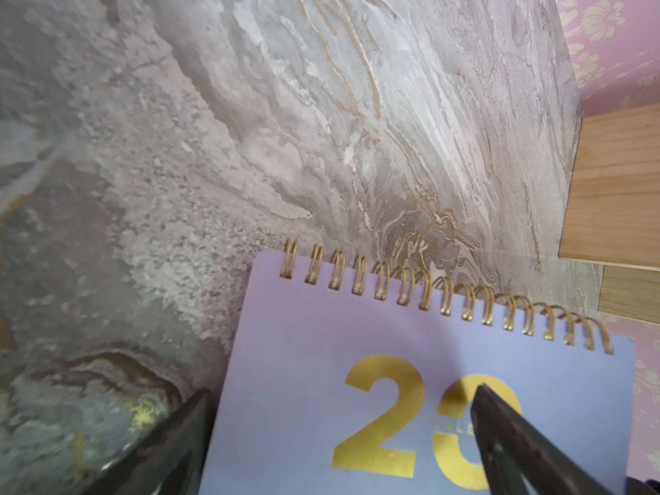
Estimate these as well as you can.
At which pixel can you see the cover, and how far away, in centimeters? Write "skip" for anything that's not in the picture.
x=380, y=343, 9.9 centimetres
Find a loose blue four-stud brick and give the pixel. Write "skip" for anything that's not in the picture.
skip
